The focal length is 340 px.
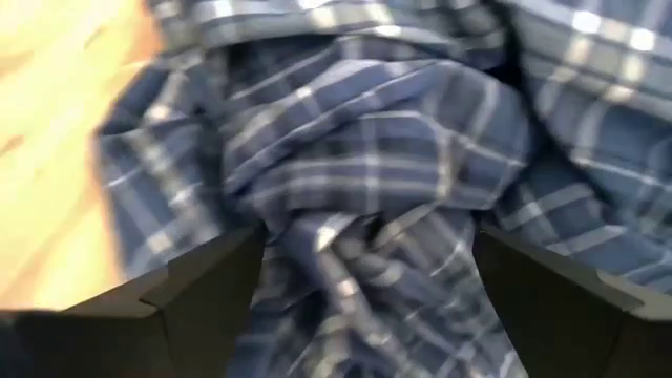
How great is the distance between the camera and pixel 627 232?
12.3cm

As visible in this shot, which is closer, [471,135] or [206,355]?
[206,355]

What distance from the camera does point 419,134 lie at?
10.3 cm

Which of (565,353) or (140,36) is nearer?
(565,353)

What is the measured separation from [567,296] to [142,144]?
0.125 m

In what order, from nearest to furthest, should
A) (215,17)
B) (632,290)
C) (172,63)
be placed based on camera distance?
(632,290), (215,17), (172,63)

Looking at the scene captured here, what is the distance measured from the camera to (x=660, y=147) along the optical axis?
118mm

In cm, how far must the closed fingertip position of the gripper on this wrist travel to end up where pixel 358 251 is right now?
0.3

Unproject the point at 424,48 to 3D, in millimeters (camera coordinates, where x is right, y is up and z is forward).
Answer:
(29, 45, 107)

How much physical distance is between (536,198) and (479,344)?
6.4 cm

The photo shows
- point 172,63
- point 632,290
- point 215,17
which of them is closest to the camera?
point 632,290

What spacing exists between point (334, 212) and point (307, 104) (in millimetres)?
33

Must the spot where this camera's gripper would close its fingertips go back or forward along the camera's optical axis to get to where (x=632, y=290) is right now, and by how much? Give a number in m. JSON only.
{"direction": "back", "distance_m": 0.045}

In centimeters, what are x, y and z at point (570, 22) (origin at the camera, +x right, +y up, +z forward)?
(7.3, 5.1, 10.3)

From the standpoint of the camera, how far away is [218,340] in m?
0.080

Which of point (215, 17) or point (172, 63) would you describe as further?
point (172, 63)

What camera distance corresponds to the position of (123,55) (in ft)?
0.454

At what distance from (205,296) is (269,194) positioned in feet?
0.122

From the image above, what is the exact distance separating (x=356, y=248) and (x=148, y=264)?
0.064 meters

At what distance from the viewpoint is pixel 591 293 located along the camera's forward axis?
0.064m

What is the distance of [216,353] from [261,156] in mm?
53

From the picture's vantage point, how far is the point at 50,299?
4.27 inches

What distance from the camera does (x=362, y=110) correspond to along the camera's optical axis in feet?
0.323

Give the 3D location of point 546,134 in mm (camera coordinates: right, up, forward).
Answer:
(81, 21, 129)

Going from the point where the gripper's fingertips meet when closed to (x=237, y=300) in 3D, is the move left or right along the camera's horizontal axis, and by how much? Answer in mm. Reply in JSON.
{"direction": "left", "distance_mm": 36}

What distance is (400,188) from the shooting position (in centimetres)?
10.4

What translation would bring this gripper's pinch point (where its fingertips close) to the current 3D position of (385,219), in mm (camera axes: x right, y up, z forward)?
(6, 9, 1)
